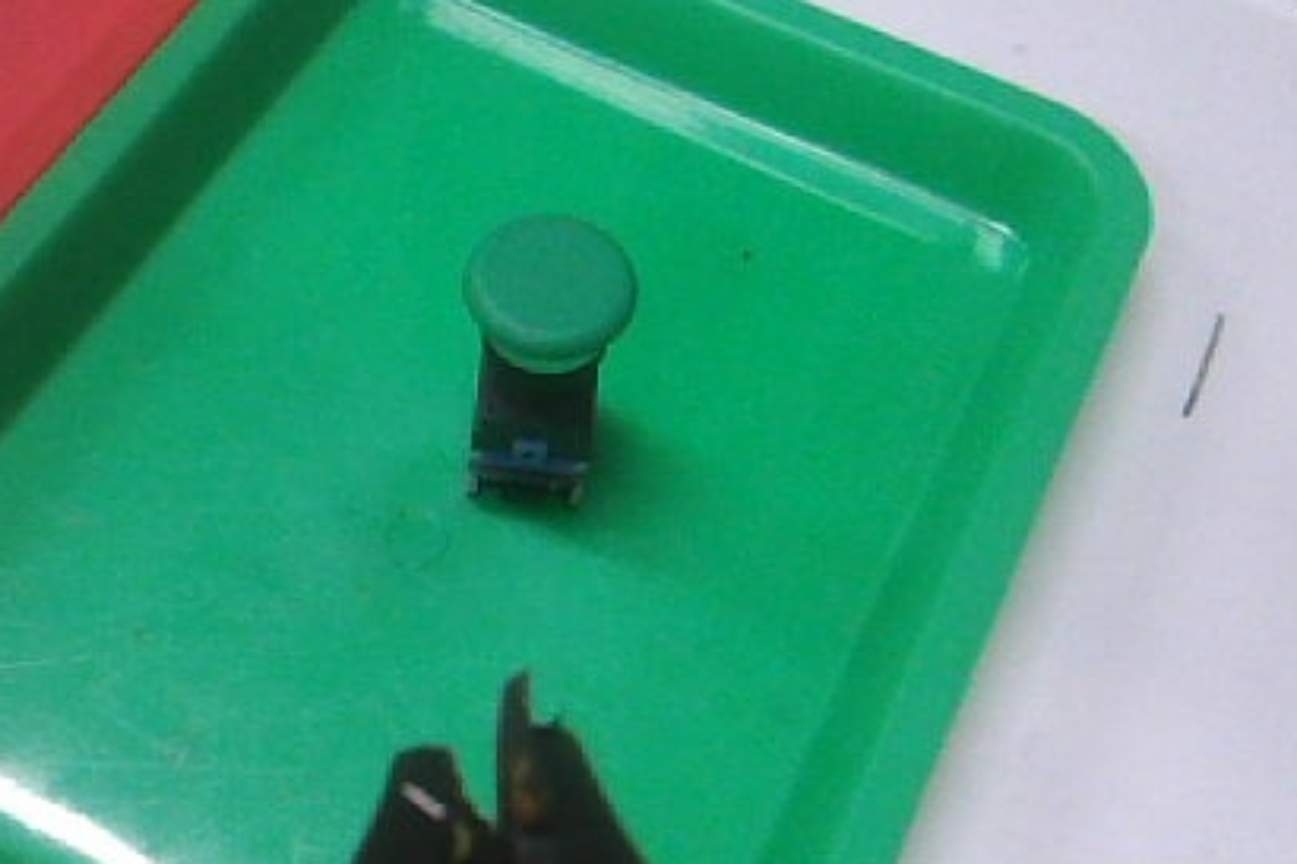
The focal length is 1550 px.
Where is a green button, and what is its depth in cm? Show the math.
Location: (552, 286)
Edge pixels: (466, 294), (634, 294)
Span in pixels = 634 - 466 = 168 px
True span ≈ 3.7 cm
Distance from the camera = focal length * true span / span in pixels = 1550 * 3.7 / 168 = 34.1 cm
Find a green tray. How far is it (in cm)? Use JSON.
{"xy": [68, 650], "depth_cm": 37.0}
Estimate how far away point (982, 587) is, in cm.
36.0
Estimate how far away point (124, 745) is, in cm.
35.9
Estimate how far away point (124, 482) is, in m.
0.393
